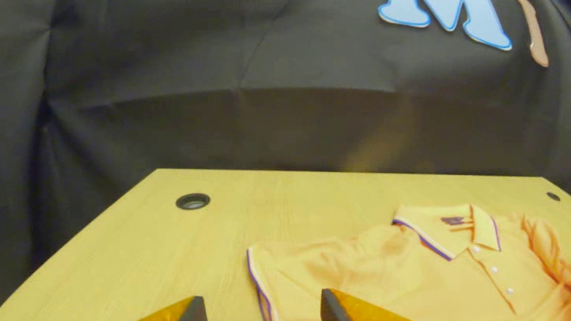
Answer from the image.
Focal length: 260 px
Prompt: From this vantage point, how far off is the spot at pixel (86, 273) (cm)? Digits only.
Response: 18.7

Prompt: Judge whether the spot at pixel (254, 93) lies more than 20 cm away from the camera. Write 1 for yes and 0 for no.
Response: 1

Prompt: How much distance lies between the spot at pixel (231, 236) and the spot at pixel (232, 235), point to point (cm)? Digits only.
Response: 0.4

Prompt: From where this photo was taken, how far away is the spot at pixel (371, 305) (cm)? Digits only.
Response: 11.0

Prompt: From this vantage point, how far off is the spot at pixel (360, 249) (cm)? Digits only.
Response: 28.5

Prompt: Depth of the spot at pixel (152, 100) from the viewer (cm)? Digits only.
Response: 53.5

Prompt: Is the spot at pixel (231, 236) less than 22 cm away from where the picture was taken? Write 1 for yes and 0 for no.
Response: 0

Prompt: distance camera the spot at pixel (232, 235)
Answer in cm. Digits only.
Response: 30.4

